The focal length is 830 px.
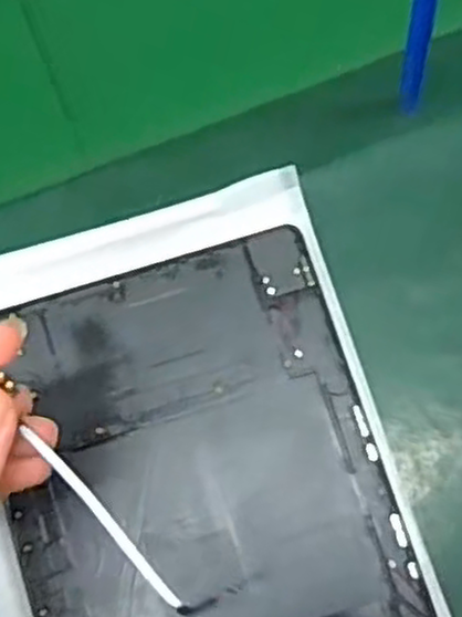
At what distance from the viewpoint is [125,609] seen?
0.335 m

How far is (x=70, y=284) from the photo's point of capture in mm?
370

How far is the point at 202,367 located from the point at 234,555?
82mm

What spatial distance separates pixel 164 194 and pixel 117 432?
0.117 m

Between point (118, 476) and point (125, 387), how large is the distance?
0.126 ft

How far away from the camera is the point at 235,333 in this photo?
367 millimetres

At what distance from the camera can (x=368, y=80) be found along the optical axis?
40.4cm

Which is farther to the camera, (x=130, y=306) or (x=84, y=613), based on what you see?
(x=130, y=306)

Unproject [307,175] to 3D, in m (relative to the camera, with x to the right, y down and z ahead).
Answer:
(0.037, -0.062, 0.394)

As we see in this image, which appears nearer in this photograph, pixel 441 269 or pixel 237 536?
pixel 237 536

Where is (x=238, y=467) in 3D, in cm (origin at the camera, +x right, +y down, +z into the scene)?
(0.3, 6.8, 35.2)

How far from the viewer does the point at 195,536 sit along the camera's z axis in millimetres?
344

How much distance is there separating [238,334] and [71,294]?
76mm

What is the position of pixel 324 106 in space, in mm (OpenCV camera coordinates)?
(45, -96, 403)

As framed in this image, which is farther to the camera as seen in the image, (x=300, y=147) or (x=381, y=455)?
(x=300, y=147)

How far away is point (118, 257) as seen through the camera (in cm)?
37.3

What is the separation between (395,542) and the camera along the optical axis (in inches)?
13.28

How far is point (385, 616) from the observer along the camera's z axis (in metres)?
0.331

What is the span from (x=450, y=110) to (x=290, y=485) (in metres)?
0.199

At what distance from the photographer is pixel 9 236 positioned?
0.396 m

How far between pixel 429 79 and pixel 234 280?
0.142 meters
